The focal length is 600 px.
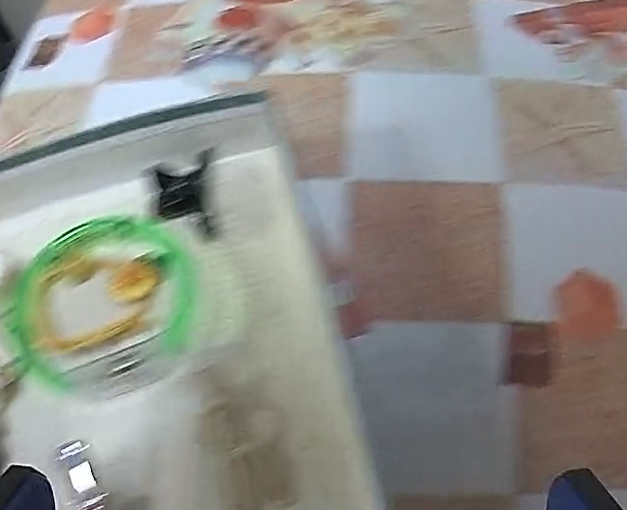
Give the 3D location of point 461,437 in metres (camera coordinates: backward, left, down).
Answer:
(-0.199, -0.052, 0.064)

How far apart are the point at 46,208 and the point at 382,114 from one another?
0.16 m

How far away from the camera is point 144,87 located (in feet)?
0.95

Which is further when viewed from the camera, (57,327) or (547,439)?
(57,327)

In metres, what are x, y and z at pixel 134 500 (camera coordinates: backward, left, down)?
(-0.191, 0.063, 0.086)

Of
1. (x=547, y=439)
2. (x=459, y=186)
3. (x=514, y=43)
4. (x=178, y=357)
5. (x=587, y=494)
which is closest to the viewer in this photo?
(x=587, y=494)

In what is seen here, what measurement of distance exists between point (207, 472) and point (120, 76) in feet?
0.68

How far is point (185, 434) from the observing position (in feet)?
0.67

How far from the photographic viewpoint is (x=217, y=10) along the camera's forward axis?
12.27 inches

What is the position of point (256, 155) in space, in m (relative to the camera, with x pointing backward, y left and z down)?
(-0.259, 0.025, -0.044)

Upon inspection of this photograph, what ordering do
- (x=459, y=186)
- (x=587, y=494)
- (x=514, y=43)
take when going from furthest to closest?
1. (x=514, y=43)
2. (x=459, y=186)
3. (x=587, y=494)

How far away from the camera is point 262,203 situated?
0.25 metres

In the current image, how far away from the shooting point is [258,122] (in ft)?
0.81

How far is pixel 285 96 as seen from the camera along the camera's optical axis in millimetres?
277

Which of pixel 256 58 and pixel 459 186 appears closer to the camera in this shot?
pixel 459 186

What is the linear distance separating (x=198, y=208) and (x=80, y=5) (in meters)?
0.19

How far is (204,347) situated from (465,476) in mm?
106

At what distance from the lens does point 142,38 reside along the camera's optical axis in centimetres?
30.7

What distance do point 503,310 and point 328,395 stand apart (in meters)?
0.07

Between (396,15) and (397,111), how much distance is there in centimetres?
7.0

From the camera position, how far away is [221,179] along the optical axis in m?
0.25

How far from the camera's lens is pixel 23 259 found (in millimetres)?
242

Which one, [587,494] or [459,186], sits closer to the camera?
[587,494]
